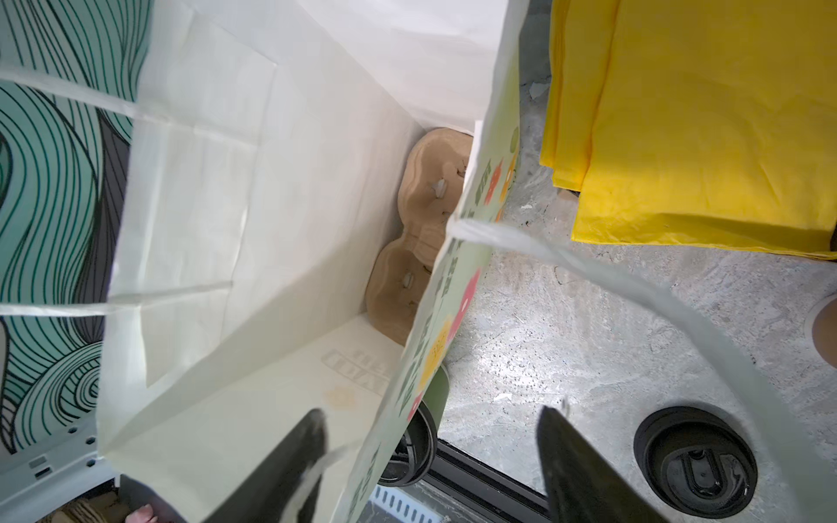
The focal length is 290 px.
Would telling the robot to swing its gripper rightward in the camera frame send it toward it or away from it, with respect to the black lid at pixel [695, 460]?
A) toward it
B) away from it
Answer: A
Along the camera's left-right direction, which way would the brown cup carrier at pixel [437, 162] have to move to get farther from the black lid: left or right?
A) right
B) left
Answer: B
